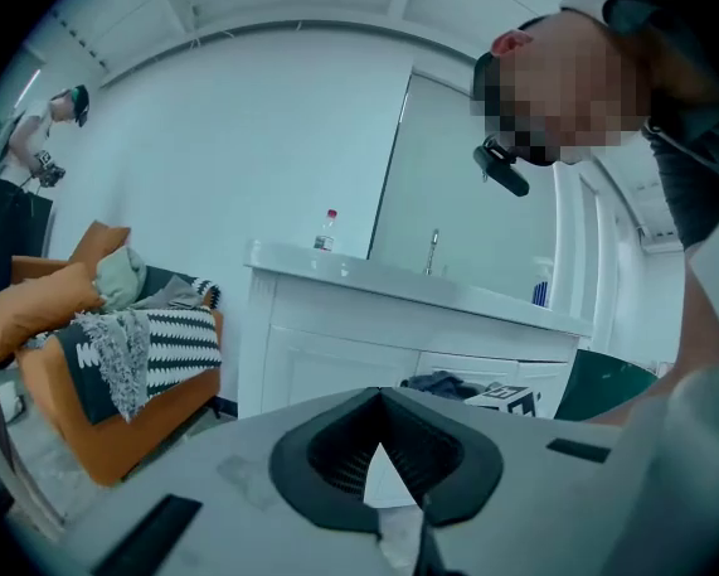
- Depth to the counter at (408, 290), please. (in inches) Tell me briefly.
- Close to 12.1 inches.
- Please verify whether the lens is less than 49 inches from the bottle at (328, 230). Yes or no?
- yes
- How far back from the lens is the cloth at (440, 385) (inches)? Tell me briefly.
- I'd say 12.5 inches.
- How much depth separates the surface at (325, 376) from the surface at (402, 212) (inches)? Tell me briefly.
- 25.9 inches more distance.
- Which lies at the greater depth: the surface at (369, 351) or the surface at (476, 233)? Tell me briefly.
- I think the surface at (476, 233).
